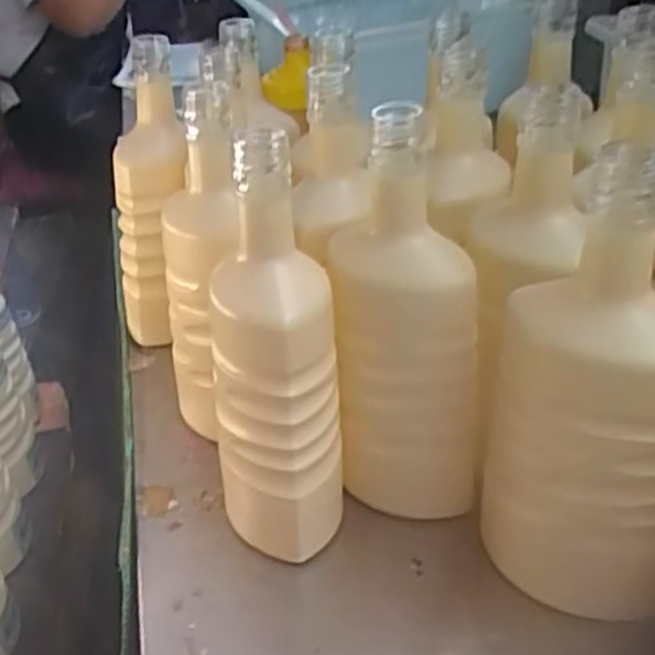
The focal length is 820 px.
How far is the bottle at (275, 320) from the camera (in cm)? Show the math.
Endpoints: (264, 128), (288, 563)
Actual size ≈ 25.3 cm
Size in pixels = sqrt((288 - 264)^2 + (563 - 128)^2) = 436 px
Depth = focal length * actual size / size in pixels = 820 * 25.3 / 436 = 47.6 cm
